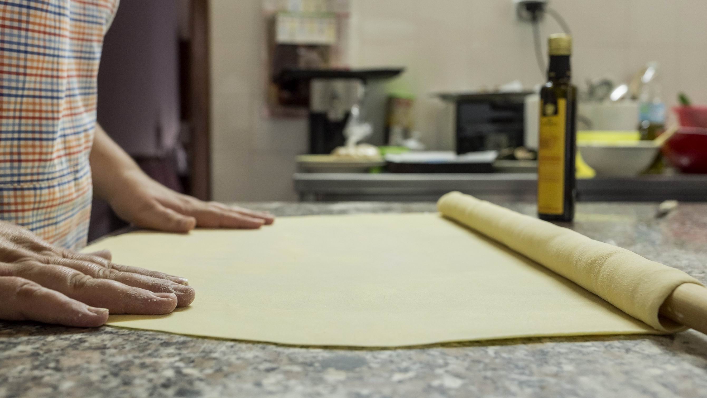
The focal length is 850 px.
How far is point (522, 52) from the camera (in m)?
2.577
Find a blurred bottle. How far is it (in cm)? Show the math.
Pixel: (651, 111)
Endpoints: (650, 63), (654, 173)
Apparent size = √((654 − 650)² + (173 − 63)²) = 110 px
True size ≈ 30.4 cm
Distance = focal length × true size ÷ apparent size = 850 × 30.4 ÷ 110 = 234.9 cm
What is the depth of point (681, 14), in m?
2.627
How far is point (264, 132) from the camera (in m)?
2.572
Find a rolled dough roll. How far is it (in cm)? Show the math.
Pixel: (575, 258)
Endpoints: (439, 199), (681, 328)
Apparent size = √((681 − 439)² + (328 − 199)²) = 274 px
True size ≈ 26.6 cm
Distance = focal length × true size ÷ apparent size = 850 × 26.6 ÷ 274 = 82.5 cm
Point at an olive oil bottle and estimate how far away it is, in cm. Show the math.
Pixel: (557, 135)
Endpoints: (556, 220), (560, 34)
Apparent size = √((560 − 556)² + (220 − 34)²) = 186 px
True size ≈ 25.7 cm
Distance = focal length × true size ÷ apparent size = 850 × 25.7 ÷ 186 = 117.4 cm
